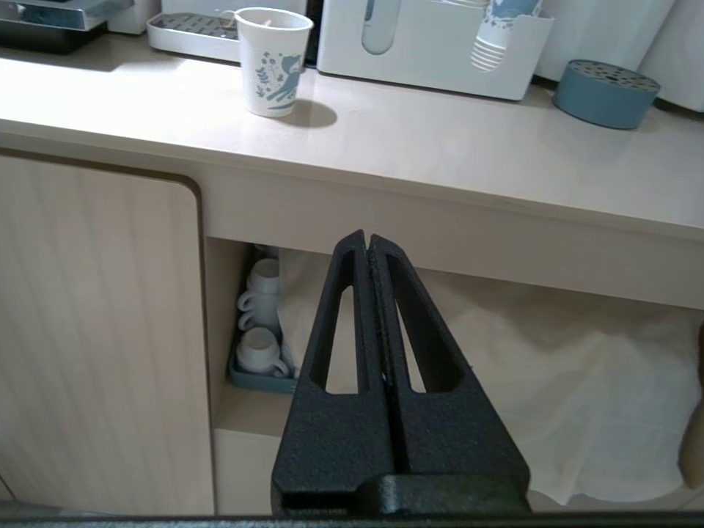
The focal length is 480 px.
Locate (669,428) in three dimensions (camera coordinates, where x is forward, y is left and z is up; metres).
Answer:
(0.814, -0.525, -0.273)

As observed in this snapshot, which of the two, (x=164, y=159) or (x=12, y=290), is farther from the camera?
(x=12, y=290)

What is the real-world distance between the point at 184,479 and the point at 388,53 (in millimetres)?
766

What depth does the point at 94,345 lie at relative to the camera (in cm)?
59.5

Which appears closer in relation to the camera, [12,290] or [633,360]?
[12,290]

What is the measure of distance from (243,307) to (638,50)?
705mm

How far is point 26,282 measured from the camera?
1.729 ft

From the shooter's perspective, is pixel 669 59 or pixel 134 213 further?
pixel 669 59

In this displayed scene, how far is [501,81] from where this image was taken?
0.634m

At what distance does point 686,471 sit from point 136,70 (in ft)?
3.418

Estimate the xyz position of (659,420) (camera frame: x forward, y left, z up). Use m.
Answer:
(0.808, -0.505, -0.258)

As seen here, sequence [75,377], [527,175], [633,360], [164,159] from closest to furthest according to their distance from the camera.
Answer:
[164,159]
[527,175]
[75,377]
[633,360]

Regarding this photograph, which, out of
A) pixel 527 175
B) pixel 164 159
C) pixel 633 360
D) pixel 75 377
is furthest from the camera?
pixel 633 360

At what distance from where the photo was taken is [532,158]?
1.720 ft

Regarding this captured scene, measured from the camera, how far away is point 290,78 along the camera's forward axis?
1.555 ft

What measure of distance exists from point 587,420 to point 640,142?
430 mm

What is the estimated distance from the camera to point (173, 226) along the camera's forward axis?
0.471 meters

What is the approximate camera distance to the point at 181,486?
2.796 ft

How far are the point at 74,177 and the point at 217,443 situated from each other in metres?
0.512

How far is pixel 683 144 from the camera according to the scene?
2.099ft

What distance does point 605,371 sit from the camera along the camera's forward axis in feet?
2.482

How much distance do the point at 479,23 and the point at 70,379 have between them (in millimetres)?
712

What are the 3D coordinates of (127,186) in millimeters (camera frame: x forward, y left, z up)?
(442, 213, 73)
